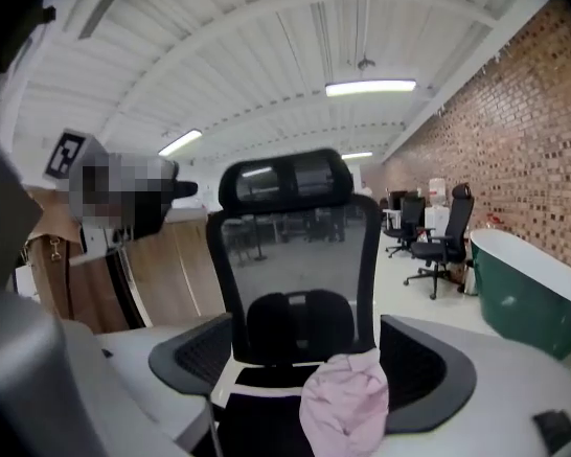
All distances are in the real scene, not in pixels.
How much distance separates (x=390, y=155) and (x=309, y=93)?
3726mm

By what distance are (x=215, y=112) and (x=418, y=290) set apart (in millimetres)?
4152

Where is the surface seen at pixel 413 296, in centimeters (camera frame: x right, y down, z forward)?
(136.3, 73.1, 128.6)

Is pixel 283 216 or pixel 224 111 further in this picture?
pixel 224 111

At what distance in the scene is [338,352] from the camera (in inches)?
16.00

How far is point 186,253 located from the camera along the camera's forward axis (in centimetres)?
87.9

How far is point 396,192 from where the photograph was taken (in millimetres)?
3347

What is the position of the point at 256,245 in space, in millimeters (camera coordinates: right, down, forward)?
(-84, 48, 455)

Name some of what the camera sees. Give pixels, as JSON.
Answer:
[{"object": "garment", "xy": [344, 406]}]

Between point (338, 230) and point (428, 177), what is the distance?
344.3 cm

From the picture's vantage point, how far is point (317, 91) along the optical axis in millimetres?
2178

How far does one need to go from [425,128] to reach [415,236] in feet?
7.291

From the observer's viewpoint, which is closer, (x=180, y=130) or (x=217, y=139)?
(x=180, y=130)

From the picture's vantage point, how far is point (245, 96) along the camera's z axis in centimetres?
220.0

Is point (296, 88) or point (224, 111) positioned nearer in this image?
point (296, 88)

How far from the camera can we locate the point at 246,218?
0.458m

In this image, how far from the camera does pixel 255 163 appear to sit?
43.4 centimetres

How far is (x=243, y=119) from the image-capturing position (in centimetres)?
274.6
